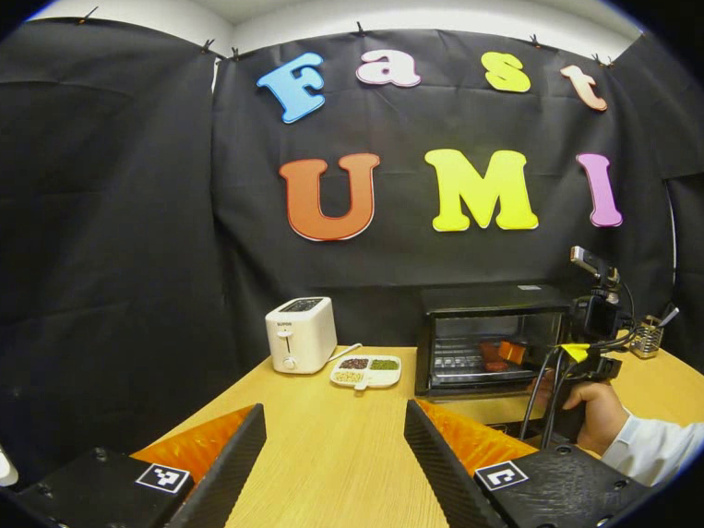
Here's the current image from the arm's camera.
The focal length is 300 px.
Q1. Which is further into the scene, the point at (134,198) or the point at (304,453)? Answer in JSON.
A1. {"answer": "point at (134,198)"}

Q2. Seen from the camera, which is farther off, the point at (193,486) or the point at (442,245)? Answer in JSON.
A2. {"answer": "point at (442,245)"}

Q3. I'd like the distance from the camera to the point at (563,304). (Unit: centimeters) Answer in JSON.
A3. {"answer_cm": 42}

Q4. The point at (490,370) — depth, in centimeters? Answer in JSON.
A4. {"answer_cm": 49}

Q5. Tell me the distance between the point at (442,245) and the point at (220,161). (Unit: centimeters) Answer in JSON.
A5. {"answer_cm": 75}

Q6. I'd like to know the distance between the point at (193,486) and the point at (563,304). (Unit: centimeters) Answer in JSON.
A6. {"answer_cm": 56}

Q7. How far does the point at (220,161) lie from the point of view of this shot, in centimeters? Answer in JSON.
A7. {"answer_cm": 84}

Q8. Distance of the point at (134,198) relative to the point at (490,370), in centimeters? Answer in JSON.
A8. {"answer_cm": 94}

